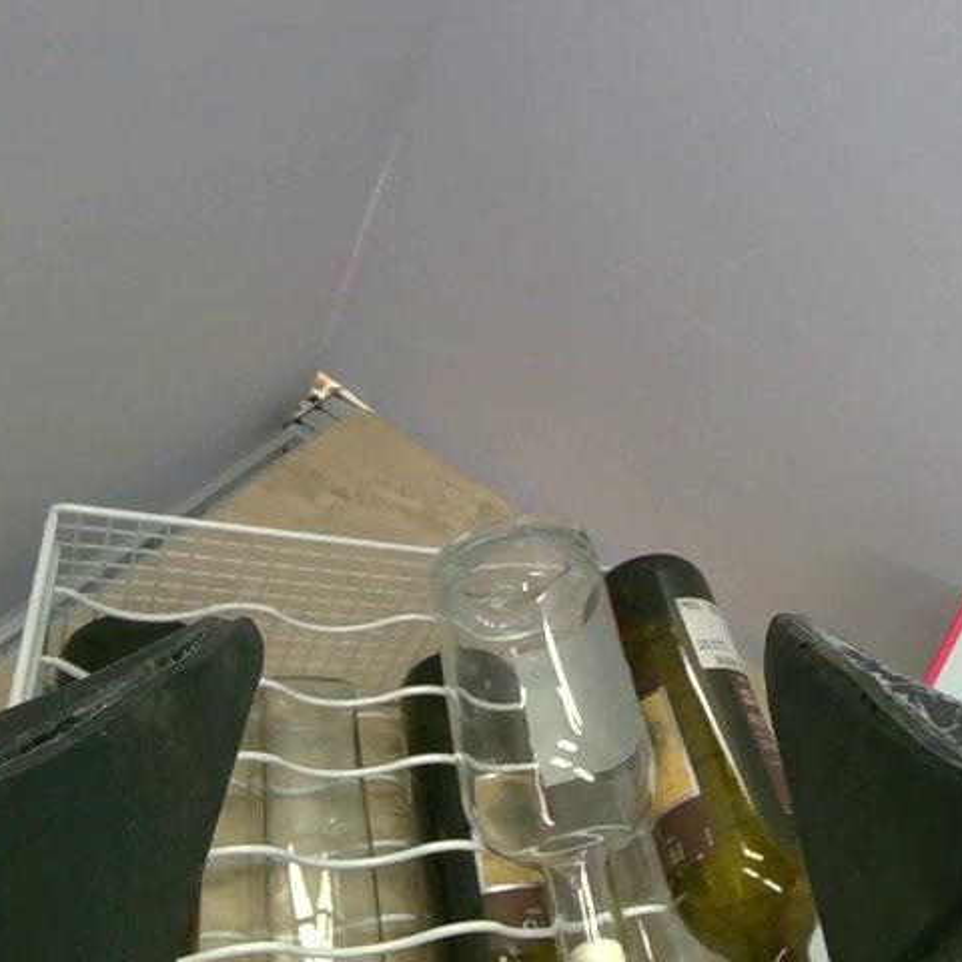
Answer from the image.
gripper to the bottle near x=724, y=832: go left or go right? Right.
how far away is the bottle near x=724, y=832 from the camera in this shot 15.6 in.
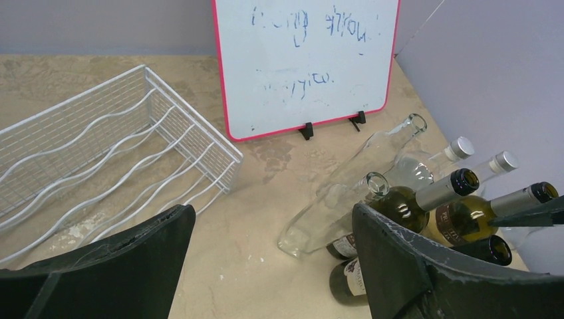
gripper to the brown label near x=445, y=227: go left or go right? Right.
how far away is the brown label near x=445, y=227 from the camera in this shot 17.7 in.
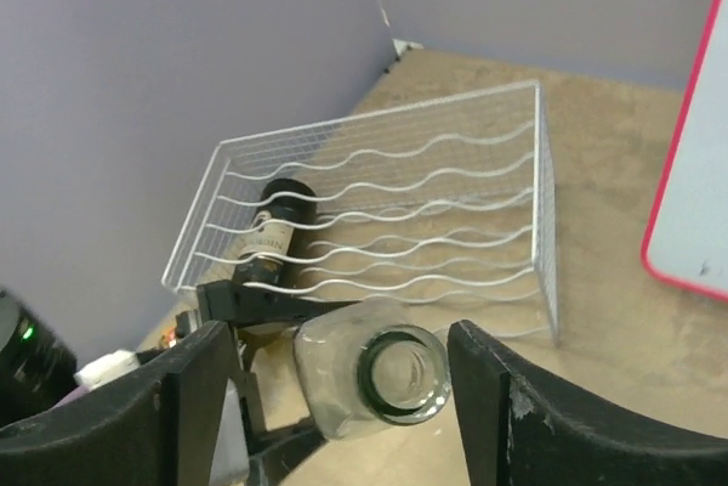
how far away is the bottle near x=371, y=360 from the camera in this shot 6.1 in.
